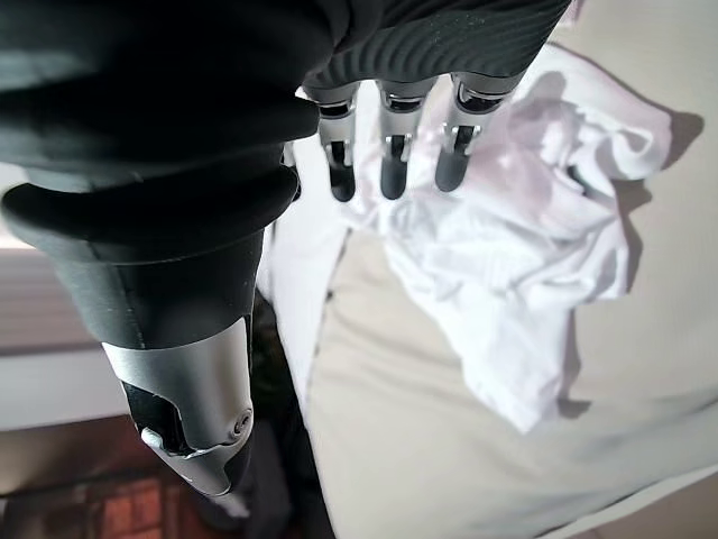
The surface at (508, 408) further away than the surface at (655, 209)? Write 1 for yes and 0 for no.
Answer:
1
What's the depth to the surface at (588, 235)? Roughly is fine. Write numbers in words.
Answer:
two hundred thirty-five millimetres
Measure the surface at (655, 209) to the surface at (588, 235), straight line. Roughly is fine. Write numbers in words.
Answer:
thirty-seven millimetres
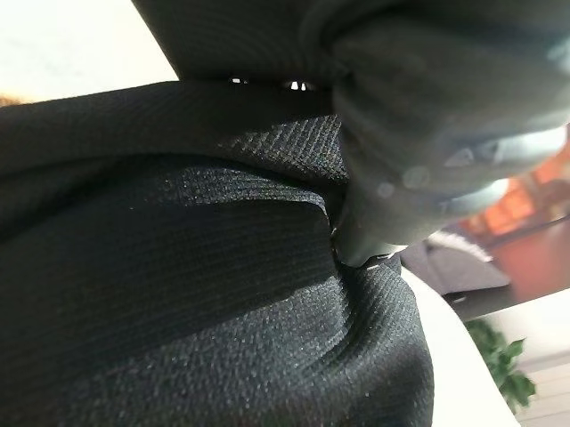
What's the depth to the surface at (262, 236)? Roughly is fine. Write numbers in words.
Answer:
seventy-two millimetres
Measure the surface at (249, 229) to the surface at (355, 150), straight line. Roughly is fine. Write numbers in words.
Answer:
thirty-two millimetres
